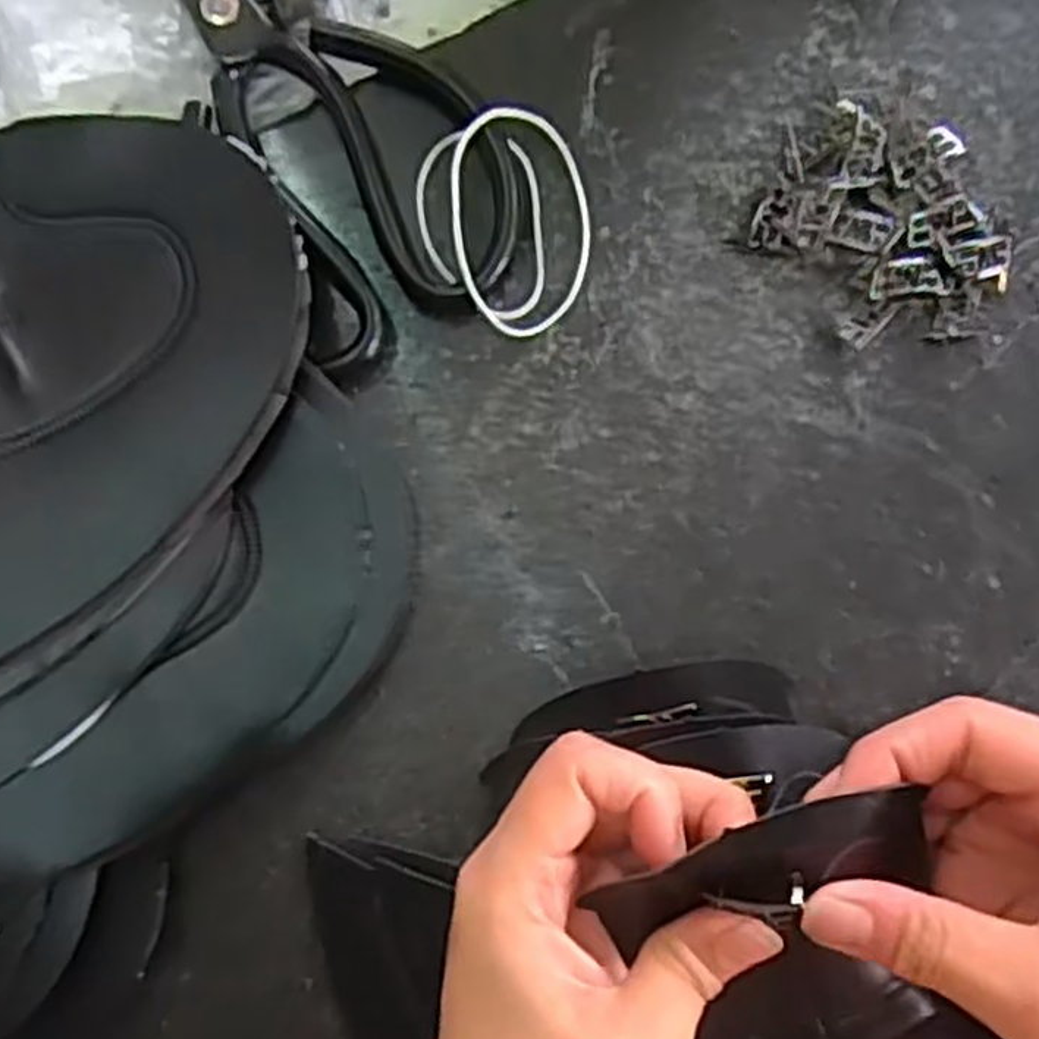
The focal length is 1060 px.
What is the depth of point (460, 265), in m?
0.317
